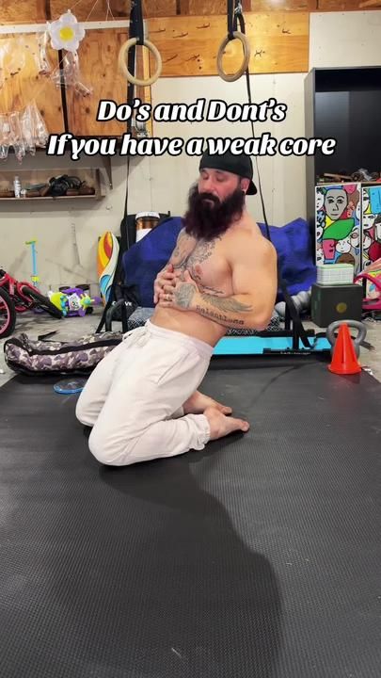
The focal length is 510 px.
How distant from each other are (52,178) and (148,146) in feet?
3.08

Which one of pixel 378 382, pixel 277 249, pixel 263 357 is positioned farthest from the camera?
pixel 277 249

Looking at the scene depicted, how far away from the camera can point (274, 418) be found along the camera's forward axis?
1947 millimetres

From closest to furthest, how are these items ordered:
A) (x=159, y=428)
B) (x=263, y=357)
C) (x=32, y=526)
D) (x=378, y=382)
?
(x=32, y=526)
(x=159, y=428)
(x=378, y=382)
(x=263, y=357)

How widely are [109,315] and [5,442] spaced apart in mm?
1583

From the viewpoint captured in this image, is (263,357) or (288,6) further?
(288,6)

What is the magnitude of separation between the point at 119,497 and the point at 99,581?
0.34 metres

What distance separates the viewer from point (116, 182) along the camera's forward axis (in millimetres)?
4871

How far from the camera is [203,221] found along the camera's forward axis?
1.63m

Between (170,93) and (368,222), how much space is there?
2151mm

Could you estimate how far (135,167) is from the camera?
4.83 metres

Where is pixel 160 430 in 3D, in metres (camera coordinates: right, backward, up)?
(-0.09, -1.59, -0.29)

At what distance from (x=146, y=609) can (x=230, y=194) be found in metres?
1.19

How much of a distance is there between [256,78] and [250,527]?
4.44 m

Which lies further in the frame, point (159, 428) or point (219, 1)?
point (219, 1)

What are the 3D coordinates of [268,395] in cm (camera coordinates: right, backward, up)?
(34, -220, -24)

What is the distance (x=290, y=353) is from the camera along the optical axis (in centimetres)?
274

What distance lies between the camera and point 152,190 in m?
4.87

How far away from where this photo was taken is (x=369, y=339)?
11.0 ft

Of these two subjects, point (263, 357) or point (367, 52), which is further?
point (367, 52)

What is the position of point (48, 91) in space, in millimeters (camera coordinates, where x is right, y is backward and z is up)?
(-1212, -4355, 2107)

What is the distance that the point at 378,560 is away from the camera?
113 centimetres

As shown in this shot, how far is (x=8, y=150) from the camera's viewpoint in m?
4.53
